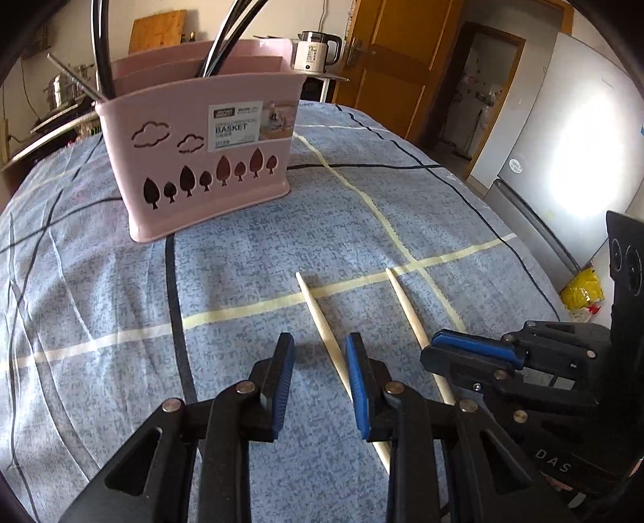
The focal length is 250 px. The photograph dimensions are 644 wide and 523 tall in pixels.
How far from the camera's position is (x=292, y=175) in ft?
0.77

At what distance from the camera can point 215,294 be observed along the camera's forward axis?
135mm

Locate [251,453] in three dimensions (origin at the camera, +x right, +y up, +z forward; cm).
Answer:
(-3.0, -8.0, 8.8)

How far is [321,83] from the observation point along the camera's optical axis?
1.00 m

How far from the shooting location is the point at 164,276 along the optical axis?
0.14 meters

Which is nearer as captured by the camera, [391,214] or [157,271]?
[157,271]

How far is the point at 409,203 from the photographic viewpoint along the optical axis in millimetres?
231

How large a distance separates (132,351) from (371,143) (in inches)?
14.78

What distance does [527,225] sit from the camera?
0.64 metres

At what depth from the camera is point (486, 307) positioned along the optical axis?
16.7cm

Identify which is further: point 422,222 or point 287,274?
point 422,222

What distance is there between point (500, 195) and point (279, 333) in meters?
0.98

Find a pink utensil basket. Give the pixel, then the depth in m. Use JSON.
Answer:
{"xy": [201, 153], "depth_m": 0.137}

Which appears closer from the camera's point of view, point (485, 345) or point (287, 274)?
point (485, 345)

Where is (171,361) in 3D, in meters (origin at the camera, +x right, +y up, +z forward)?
(-0.075, -0.043, 0.106)

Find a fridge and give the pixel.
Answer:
[564, 133]

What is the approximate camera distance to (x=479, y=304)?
0.17m

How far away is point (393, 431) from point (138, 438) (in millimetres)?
76

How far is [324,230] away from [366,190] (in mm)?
82
